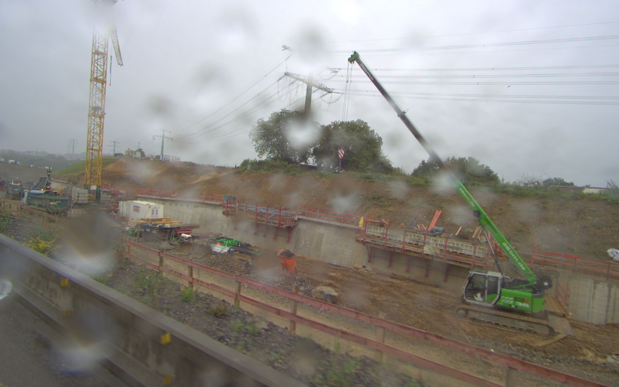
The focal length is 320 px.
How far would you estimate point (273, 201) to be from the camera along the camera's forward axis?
4603cm

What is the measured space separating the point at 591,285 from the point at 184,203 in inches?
1984

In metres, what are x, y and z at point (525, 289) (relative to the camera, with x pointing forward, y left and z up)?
(17.47, -11.79, -4.60)

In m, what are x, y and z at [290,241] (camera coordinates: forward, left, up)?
(37.91, 2.42, -4.44)

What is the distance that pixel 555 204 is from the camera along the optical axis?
31365 millimetres

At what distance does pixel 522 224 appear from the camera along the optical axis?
3015 centimetres

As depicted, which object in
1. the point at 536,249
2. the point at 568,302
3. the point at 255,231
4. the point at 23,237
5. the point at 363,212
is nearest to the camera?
the point at 23,237

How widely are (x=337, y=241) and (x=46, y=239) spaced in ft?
96.3

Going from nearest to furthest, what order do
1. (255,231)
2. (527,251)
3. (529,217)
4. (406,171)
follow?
(527,251)
(529,217)
(255,231)
(406,171)

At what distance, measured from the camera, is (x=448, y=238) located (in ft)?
84.4

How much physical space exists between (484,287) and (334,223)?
17.6m

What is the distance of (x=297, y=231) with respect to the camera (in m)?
37.5

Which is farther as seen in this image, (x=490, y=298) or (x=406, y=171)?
(x=406, y=171)

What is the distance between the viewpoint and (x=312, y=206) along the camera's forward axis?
41.5 meters

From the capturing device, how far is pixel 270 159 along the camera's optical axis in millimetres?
60865

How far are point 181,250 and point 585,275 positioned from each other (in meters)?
31.7

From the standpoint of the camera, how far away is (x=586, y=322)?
62.2 ft

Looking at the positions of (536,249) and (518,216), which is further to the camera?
(518,216)

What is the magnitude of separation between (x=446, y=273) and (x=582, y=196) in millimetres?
16667

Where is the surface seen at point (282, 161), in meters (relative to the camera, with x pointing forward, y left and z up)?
(58.80, 5.21, 7.19)

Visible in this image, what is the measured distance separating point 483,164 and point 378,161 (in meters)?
20.1

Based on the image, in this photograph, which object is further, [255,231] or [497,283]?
[255,231]

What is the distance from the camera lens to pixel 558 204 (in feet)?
102
